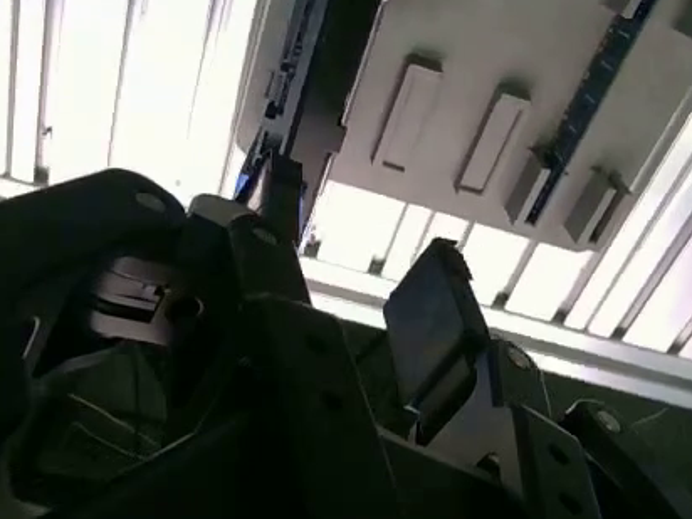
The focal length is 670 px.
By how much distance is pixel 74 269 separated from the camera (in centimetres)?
9.0

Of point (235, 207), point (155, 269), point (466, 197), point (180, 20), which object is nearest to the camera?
point (155, 269)

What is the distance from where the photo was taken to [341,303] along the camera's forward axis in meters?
0.413

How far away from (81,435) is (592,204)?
1.565 m

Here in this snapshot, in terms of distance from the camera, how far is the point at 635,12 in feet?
0.982

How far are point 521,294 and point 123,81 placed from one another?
26.0 cm

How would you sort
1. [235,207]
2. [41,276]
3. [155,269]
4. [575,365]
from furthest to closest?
1. [575,365]
2. [235,207]
3. [155,269]
4. [41,276]

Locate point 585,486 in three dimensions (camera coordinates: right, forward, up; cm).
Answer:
(3.3, 9.3, -3.2)

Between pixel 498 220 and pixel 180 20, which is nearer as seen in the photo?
pixel 180 20

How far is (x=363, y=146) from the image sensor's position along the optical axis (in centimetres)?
35.1

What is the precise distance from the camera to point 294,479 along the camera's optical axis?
0.232ft

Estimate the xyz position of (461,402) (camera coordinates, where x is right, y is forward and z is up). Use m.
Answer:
(0.022, 0.126, -0.027)

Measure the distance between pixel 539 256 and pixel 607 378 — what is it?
108mm

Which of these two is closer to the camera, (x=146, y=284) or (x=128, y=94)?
(x=146, y=284)

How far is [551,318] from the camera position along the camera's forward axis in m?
0.421

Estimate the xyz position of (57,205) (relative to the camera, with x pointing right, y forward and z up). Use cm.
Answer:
(-4.3, 9.6, 0.8)

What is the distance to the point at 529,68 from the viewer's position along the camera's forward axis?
1.080 feet

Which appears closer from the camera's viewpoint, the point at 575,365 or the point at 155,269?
the point at 155,269

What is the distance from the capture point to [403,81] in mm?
323

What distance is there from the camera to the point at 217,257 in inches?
4.50

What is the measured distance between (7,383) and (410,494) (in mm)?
50

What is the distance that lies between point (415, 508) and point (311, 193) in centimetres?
13.2

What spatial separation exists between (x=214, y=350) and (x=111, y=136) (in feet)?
0.939
